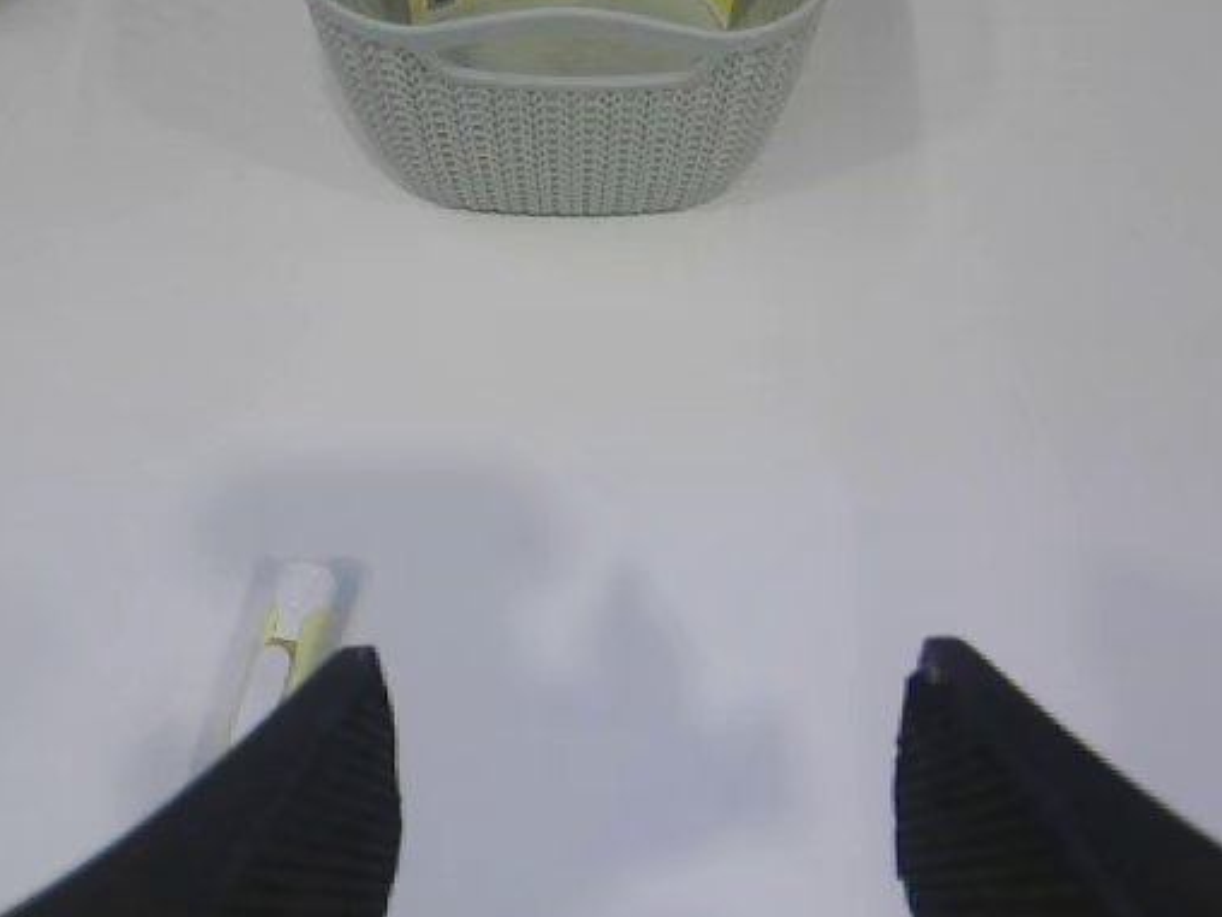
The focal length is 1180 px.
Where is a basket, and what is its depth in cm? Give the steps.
Pixel: (475, 131)
Edge pixels: (328, 56), (804, 56)
Size in the image = 804 - 328 = 476 px
Real size ≈ 13.2 cm
Depth = focal length · real size / size in the image = 1180 · 13.2 / 476 = 32.7 cm
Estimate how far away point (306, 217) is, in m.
0.384
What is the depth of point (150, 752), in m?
0.304
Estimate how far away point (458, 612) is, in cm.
32.5
